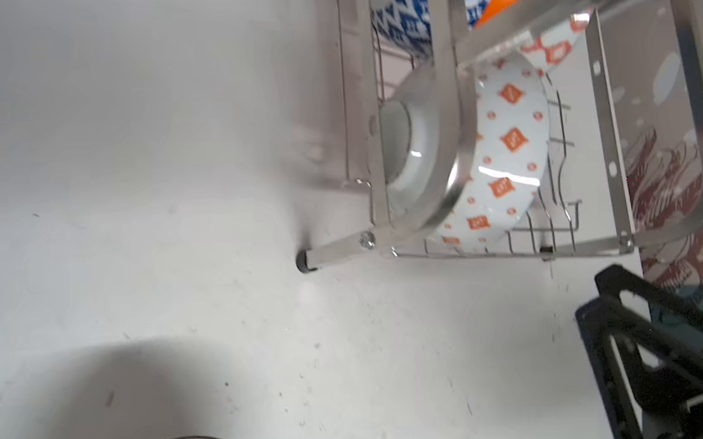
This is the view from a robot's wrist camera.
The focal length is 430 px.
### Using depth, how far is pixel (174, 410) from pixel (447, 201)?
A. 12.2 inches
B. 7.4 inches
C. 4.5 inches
B.

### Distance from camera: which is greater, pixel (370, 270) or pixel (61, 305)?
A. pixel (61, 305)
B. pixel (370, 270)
B.

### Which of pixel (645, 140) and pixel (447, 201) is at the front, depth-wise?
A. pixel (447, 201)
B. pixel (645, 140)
A.

